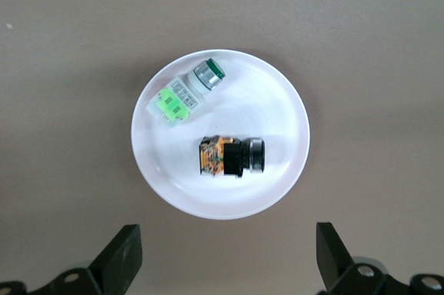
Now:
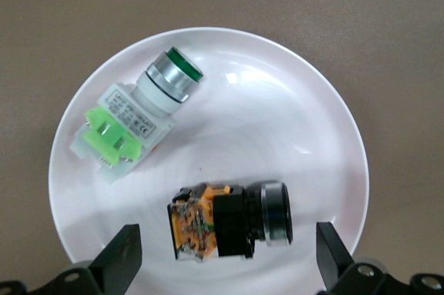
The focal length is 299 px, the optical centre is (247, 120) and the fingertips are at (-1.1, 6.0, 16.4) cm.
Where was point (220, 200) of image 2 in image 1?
[227, 146]
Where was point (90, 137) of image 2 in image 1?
[160, 104]
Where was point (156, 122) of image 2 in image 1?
[198, 100]
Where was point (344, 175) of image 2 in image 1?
[296, 139]
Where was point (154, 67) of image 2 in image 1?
[199, 69]
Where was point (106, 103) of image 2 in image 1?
[171, 87]
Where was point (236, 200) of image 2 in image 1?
[236, 146]
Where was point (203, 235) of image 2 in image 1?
[216, 163]
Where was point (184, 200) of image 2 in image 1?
[207, 144]
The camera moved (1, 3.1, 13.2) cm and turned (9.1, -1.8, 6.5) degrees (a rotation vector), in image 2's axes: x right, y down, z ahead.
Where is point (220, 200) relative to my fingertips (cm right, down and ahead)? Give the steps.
In image 1: (227, 146)
Lens distortion: small
Without the rotation = (227, 146) rotated by (-9.1, 1.8, -6.5) degrees = (242, 196)
Parallax in x = 242 − 220 = 22 px
Pixels from centre = 242 − 247 = -5 px
Depth = (focal length × move right − pixels from centre × move ahead) / parallax = (299 × 1 − (-5) × 13.2) / 22 = (299 − (-66)) / 22 = 365 / 22 = 16.6 cm
Right of the camera = (x − centre x) × depth / focal length = (220 − 247) × 16.6 / 299 = -1.5 cm
Down from the camera = (y − centre y) × depth / focal length = (200 − 120) × 16.6 / 299 = 4.4 cm
From the fingertips = (right, down, depth) − fingertips = (-1.5, 4.4, 16.6) − (-1.1, 6.0, 16.4) = (-0.4, -1.6, 0.2) cm
Between the fingers? maybe
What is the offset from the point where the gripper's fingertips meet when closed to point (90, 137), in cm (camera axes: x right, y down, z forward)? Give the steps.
In image 1: (160, 104)
Lens distortion: small
Without the rotation = (160, 104) rotated by (-9.1, 1.8, -6.5) degrees = (171, 161)
Parallax in x = 171 − 90 = 81 px
Pixels from centre = 171 − 247 = -76 px
Depth = (focal length × move right − pixels from centre × move ahead) / parallax = (299 × 1 − (-76) × 13.2) / 81 = (299 − (-1003.2)) / 81 = 1302.2 / 81 = 16.1 cm
Right of the camera = (x − centre x) × depth / focal length = (90 − 247) × 16.1 / 299 = -8.5 cm
Down from the camera = (y − centre y) × depth / focal length = (137 − 120) × 16.1 / 299 = 0.9 cm
From the fingertips = (right, down, depth) − fingertips = (-8.5, 0.9, 16.1) − (-1.1, 6.0, 16.4) = (-7.4, -5.1, -0.3) cm
Between the fingers? no
